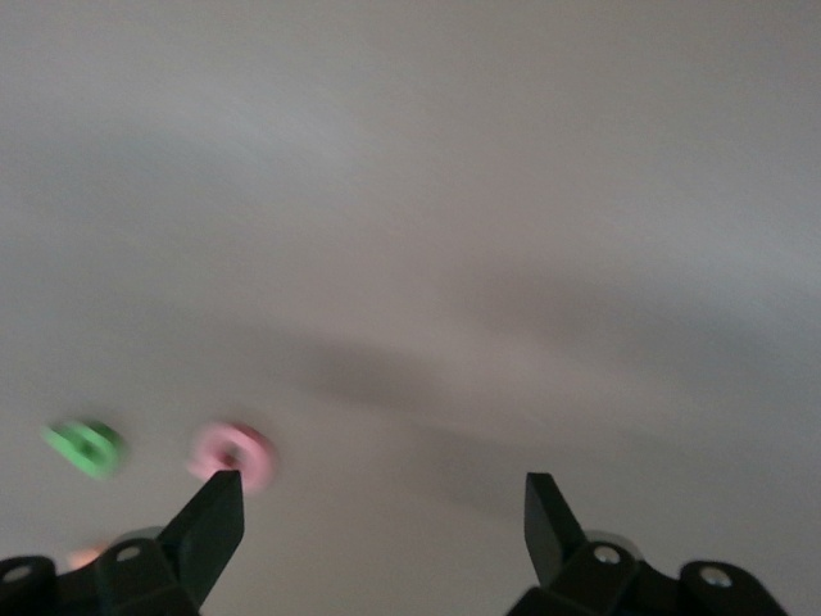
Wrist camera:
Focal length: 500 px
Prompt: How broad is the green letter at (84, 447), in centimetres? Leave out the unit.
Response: 2.5

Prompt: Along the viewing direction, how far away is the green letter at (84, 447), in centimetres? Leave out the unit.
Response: 25.6

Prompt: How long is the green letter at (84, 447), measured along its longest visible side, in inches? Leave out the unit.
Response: 1.5

